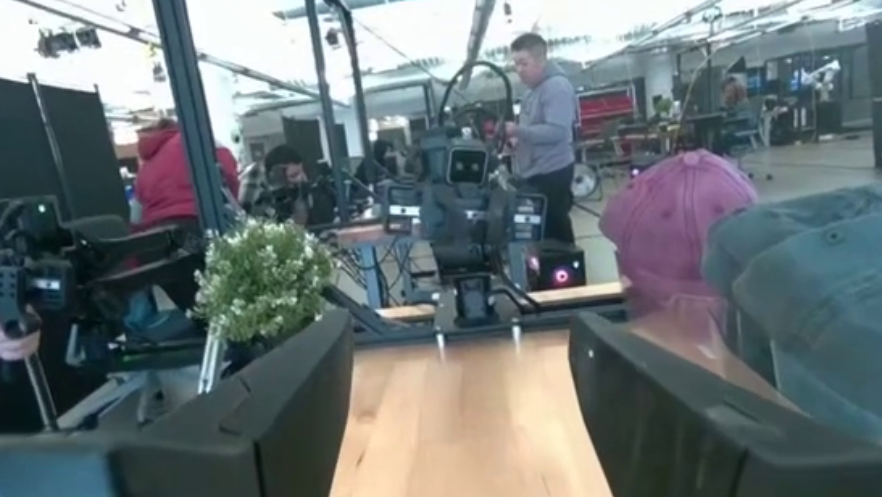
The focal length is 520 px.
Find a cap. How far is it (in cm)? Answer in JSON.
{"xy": [690, 189], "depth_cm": 61.0}
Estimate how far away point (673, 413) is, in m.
0.070
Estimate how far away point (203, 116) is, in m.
0.749
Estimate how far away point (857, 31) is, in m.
4.169
